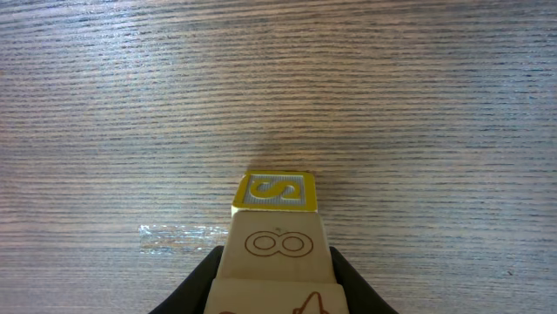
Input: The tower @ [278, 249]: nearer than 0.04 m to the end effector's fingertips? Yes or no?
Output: Yes.
